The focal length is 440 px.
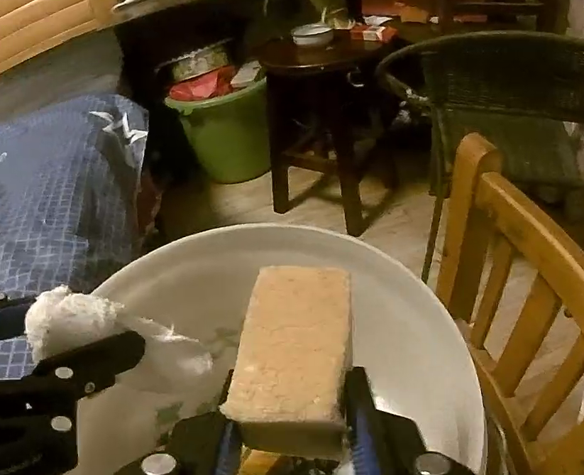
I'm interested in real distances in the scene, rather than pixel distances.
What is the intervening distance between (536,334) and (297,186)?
40.69 inches

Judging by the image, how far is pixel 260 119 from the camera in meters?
1.247

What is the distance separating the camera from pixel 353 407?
9.7 centimetres

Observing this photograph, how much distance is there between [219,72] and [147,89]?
0.231 meters

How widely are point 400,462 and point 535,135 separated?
0.903 metres

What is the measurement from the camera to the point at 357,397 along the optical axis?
0.100m

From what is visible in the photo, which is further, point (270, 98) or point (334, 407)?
point (270, 98)

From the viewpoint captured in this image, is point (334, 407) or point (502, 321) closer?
point (334, 407)

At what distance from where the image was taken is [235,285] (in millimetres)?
309

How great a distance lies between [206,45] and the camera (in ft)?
3.995

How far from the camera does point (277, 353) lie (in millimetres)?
113

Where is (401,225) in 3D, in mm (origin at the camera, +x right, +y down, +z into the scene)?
(283, -33, 1111)

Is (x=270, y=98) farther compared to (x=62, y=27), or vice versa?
(x=62, y=27)

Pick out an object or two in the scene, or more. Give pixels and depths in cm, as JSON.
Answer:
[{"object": "wooden chair", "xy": [583, 295], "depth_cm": 23.4}, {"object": "tan foam block", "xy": [294, 348], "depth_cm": 11.4}, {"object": "tissue", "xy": [77, 319], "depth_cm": 16.7}]

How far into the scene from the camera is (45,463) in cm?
10.6

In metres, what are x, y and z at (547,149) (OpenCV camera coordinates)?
(0.514, -0.187, 0.764)

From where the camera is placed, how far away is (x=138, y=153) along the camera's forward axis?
29.04 inches
